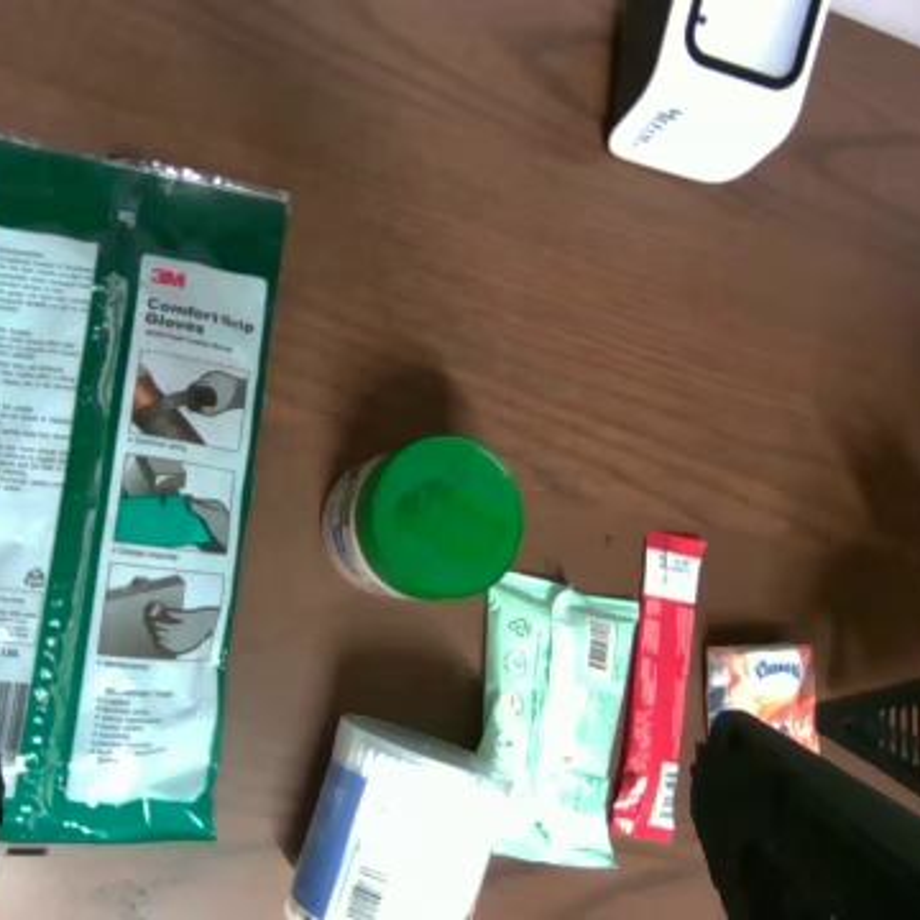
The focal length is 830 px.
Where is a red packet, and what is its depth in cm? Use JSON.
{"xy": [650, 778], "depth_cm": 42.0}
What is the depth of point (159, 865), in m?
0.36
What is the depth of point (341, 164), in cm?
42.8
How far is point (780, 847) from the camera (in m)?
0.08
